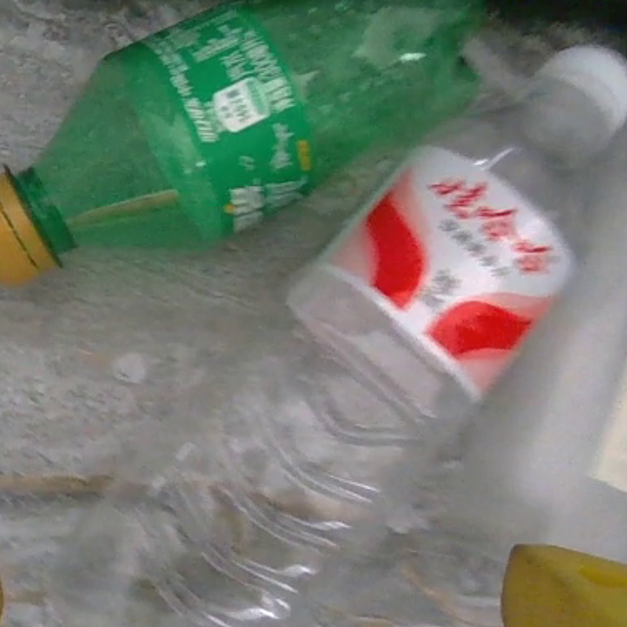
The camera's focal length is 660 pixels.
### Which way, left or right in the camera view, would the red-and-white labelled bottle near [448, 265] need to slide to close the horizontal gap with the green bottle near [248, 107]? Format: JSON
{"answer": "left"}

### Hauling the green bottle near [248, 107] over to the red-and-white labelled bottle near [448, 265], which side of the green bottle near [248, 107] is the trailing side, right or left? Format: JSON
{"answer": "left"}

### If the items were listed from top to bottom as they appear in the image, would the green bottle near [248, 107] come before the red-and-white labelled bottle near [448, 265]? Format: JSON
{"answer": "yes"}

